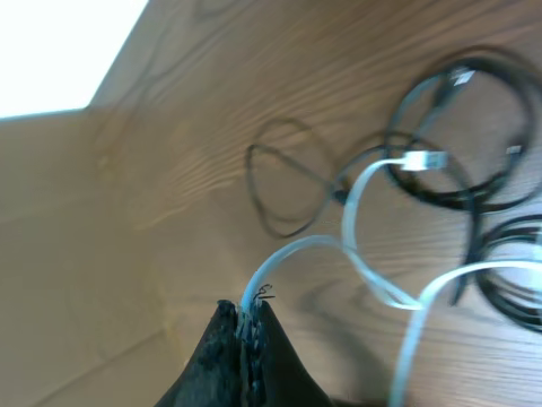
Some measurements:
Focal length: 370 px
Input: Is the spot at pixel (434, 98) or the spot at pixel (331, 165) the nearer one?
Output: the spot at pixel (434, 98)
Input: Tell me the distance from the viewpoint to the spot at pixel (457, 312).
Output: 408 mm
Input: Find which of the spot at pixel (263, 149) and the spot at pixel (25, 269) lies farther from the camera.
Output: the spot at pixel (25, 269)
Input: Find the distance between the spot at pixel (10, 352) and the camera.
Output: 691 mm
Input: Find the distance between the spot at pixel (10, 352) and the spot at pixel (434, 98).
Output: 856 mm
